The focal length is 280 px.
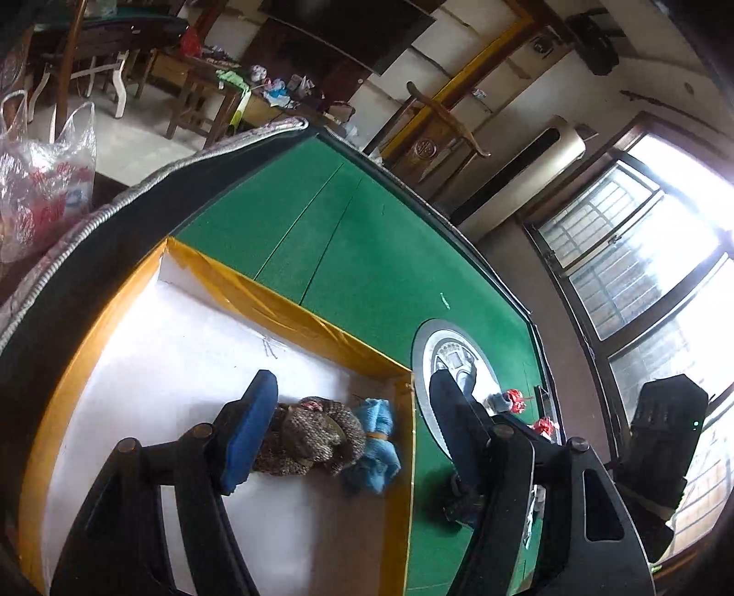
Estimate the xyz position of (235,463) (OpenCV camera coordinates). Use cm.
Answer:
(-3.2, 4.4, 6.3)

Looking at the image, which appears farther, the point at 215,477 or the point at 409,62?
the point at 409,62

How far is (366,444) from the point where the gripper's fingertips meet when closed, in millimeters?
88

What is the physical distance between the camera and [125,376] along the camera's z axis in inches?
5.16

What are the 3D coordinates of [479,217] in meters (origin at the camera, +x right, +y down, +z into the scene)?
(0.976, -0.649, 1.966)

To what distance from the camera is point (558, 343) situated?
4.005 ft

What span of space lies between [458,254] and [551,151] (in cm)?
170.1

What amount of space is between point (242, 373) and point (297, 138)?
1.441ft

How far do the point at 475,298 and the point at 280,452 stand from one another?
51.6 cm

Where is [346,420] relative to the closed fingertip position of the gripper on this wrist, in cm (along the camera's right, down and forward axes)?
(-0.4, 4.3, 4.5)

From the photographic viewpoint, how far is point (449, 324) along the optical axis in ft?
1.388

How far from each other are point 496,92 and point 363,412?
238.8cm

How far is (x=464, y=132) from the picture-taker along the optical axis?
3.099 ft

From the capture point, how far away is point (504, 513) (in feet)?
0.138

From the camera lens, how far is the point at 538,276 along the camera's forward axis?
1569 millimetres

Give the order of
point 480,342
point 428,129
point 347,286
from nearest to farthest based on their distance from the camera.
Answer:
1. point 347,286
2. point 480,342
3. point 428,129

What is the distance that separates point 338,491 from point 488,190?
7.165 ft

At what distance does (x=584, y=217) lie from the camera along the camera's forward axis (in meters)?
1.604

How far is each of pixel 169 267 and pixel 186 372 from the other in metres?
0.076

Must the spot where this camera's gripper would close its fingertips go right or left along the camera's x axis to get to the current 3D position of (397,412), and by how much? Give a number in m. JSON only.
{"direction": "right", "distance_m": 0.037}

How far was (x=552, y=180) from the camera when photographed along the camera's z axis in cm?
163.4

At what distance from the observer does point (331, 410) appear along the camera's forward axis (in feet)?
0.586

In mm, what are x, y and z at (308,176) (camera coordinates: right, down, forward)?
(-69, -193, 403)

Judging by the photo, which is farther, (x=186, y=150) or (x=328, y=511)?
(x=186, y=150)

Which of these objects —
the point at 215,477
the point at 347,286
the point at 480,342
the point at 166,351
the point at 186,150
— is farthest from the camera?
the point at 186,150

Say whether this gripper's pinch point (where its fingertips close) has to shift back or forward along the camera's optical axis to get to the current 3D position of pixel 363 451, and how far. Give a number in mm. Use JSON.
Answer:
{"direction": "forward", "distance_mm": 46}

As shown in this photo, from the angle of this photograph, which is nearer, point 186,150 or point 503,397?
point 503,397
